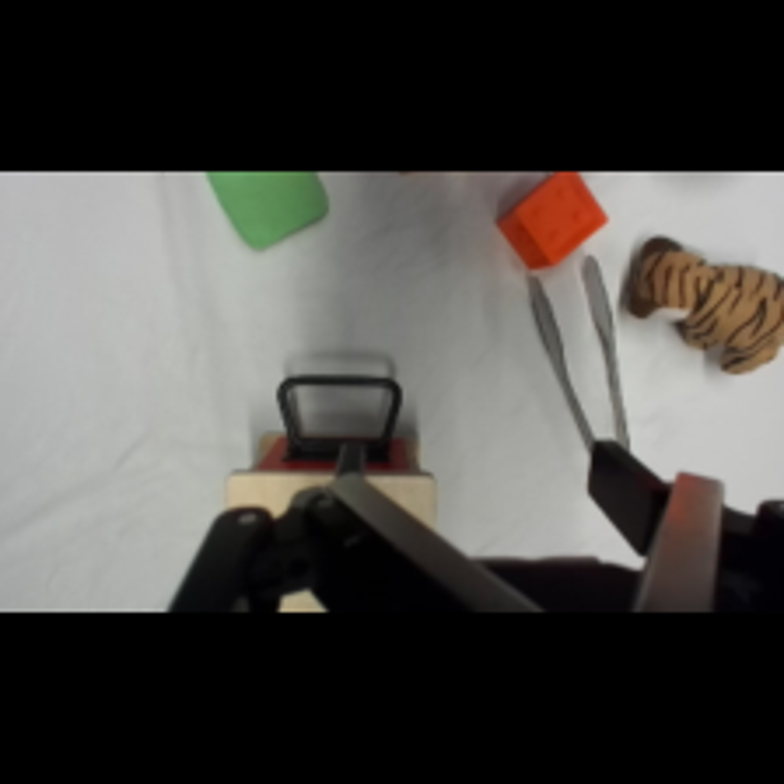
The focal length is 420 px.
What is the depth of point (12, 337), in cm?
37.9
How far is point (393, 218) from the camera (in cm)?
37.9
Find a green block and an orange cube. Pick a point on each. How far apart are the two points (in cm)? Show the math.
Green block: pixel (264, 208), depth ≈ 34.1 cm
Orange cube: pixel (561, 215), depth ≈ 33.8 cm
Difference in the image plane ≈ 23.8 cm
Depth difference = 34.1 - 33.8 = 0.3 cm
Straight-line distance = √(difference in the image plane² + depth difference²) = √(23.8² + 0.3²) = 23.8 cm
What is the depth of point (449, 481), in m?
0.431
